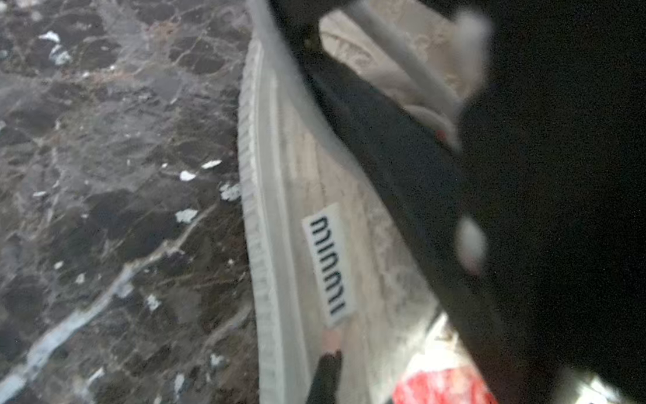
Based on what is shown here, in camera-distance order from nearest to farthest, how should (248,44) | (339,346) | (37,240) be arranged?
(339,346), (37,240), (248,44)

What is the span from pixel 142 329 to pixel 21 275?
0.124ft

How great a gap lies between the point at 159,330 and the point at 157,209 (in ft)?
0.120

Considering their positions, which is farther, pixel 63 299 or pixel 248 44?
pixel 248 44

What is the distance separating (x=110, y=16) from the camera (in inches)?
5.56

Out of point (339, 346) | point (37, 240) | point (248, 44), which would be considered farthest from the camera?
point (248, 44)

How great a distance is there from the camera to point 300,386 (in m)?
0.119

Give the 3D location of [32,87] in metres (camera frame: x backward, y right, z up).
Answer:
(-0.131, -0.096, 0.036)

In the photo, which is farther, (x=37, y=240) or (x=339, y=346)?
(x=37, y=240)

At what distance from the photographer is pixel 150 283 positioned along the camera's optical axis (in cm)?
13.6

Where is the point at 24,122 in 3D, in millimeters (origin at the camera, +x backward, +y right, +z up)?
(-129, -96, 25)

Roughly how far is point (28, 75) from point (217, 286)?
0.299 feet

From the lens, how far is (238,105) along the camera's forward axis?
0.500 feet

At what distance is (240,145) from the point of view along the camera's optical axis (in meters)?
0.147

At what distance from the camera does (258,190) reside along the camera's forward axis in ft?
0.446

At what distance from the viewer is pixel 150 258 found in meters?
0.137

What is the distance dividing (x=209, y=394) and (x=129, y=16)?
0.420 ft

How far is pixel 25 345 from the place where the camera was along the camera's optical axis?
12.4 cm

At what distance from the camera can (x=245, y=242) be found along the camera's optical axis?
5.79 inches

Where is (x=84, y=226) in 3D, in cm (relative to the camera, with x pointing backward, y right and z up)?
(-13.1, -7.6, -0.6)

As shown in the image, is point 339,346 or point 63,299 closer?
point 339,346

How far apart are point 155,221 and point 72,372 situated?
0.150 ft

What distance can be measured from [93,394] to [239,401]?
4.3 centimetres
